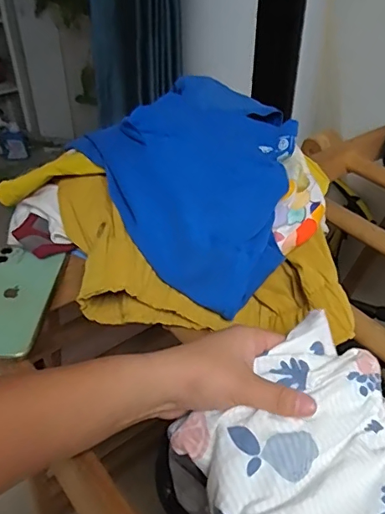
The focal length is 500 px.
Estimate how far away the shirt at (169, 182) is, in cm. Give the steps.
Edge pixels: (104, 128), (232, 319)
Real size ≈ 25.2 cm
Size in pixels = √((232 − 104)² + (319 − 128)²) = 230 px
Depth = focal length × real size ÷ size in pixels = 500 × 25.2 ÷ 230 = 54.8 cm
